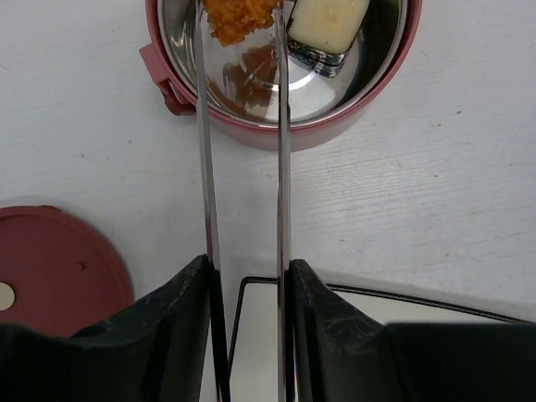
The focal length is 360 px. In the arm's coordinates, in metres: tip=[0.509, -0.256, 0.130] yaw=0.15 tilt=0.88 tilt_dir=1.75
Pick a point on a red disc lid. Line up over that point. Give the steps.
Red disc lid: at (51, 277)
Going straight down, the gripper lands at: (264, 248)
Offset right in the image ≈ -0.157 m
Offset up in the image ≈ -0.021 m
Image right, in the arm's axes = (cos(yaw), sin(yaw)) = (cos(0.15), sin(0.15)) = (0.989, 0.149)
Image up, in the arm's axes = (-sin(yaw), cos(yaw)) = (-0.149, 0.989)
Move = offset right × image right + offset up × image up = -0.157 × (0.989, 0.149) + (-0.021) × (-0.149, 0.989) = (-0.152, -0.044) m
Target = tip + move = (0.509, -0.256) + (-0.152, -0.044) = (0.357, -0.300) m
Length of the move = √((-0.152)² + (-0.044)²) = 0.158 m
Lined up before moving (within 0.02 m)? 0.158 ≥ 0.02, so no
